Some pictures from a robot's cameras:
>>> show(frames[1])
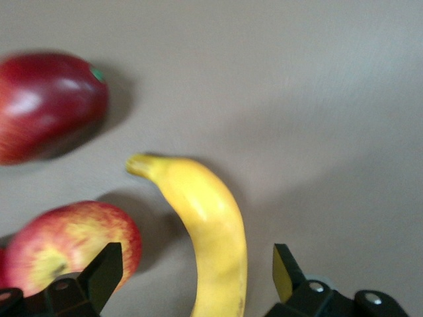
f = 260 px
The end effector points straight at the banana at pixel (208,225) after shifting 1cm right and 2cm up.
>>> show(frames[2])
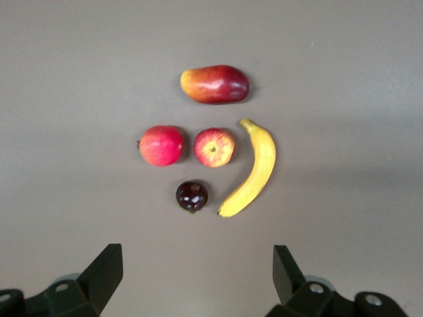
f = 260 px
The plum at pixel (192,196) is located 31cm from the end effector's fingertips.
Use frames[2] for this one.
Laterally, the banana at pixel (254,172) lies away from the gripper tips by 8cm right.
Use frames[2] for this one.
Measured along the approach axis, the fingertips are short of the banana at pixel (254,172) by 30cm.
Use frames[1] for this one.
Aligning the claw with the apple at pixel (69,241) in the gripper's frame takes 7cm left and 2cm up.
